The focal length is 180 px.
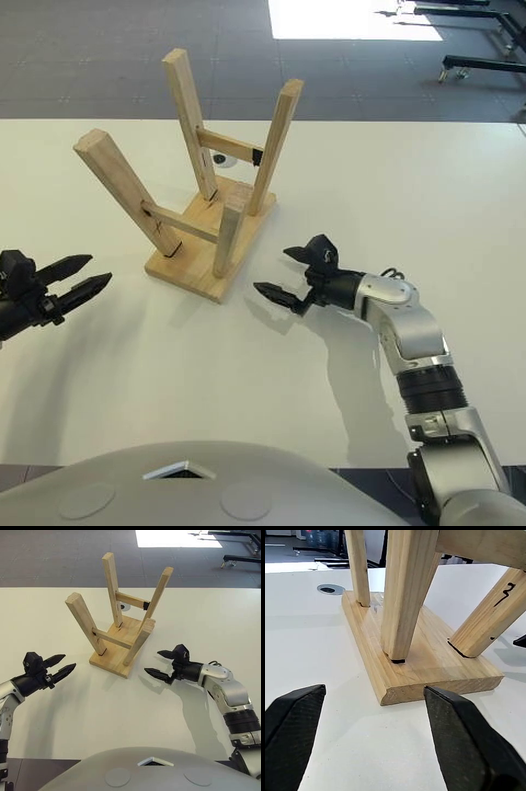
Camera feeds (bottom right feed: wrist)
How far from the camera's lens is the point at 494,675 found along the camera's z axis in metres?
0.206

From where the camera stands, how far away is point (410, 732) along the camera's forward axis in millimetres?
154

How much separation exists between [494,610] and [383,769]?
17.9 cm

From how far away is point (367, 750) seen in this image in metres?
0.132

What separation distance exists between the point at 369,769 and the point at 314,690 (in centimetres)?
7.7

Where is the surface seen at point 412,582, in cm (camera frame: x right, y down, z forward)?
(1.2, -5.5, 13.5)

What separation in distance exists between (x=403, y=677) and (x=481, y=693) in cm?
10.7

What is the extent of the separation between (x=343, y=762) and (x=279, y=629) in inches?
7.84

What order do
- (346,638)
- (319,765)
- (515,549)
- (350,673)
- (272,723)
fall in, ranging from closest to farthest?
(272,723) → (319,765) → (515,549) → (350,673) → (346,638)

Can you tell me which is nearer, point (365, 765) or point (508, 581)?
point (365, 765)

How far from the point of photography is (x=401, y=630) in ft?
0.527

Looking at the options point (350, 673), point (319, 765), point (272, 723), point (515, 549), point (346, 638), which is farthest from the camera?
point (346, 638)

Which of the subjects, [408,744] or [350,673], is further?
[350,673]

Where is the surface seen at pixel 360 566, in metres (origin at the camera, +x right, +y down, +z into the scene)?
(-0.046, -0.119, 0.239)

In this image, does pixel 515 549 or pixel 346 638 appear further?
pixel 346 638

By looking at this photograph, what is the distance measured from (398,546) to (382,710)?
128 millimetres

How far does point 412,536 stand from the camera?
0.116m

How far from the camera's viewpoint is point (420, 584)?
139 mm

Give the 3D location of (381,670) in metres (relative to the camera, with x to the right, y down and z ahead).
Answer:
(-0.014, 0.010, 0.173)

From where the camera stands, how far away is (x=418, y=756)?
13.8 cm

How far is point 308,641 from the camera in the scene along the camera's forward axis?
8.86 inches

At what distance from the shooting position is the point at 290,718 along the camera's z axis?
59mm
